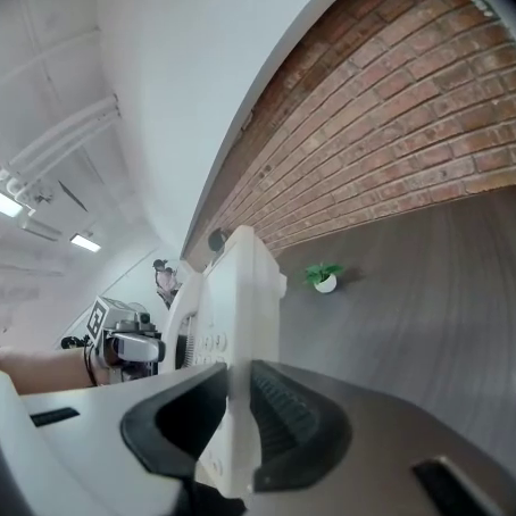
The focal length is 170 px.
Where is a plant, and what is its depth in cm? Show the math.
Location: (318, 273)
Edges: (305, 277), (340, 266)
Apparent size = sqrt((340 - 305)**2 + (277 - 266)**2) = 37 px
Physical size ~ 9.7 cm
Distance = focal length * physical size / apparent size = 170 * 9.7 / 37 = 44.6 cm
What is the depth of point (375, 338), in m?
0.253
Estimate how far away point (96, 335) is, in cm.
20.4
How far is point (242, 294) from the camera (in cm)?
12.6
